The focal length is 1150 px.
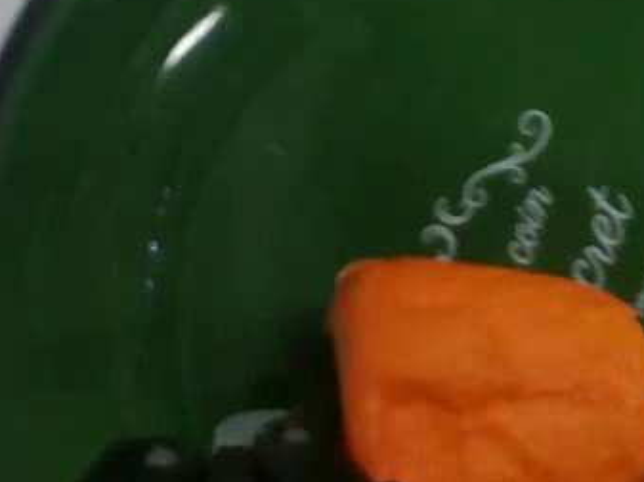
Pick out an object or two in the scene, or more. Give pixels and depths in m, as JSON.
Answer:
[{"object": "dark green plate", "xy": [236, 109], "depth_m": 0.219}]

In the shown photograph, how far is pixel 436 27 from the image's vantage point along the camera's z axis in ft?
0.718

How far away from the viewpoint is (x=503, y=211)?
0.218 m

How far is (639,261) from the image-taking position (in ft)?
0.711

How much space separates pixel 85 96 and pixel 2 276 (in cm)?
3.6

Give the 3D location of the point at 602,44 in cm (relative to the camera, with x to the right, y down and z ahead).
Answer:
(5.3, -3.7, 21.8)

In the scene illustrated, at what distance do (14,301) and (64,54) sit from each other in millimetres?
45

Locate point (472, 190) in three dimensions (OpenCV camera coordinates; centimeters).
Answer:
(2.8, -1.0, 21.8)

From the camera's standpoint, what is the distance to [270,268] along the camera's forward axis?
0.714ft

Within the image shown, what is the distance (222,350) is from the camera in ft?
0.713

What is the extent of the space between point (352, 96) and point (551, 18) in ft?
0.132

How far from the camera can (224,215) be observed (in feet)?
0.717

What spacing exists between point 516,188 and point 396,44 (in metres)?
0.035

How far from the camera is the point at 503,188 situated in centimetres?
21.8

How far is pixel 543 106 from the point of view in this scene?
218 millimetres
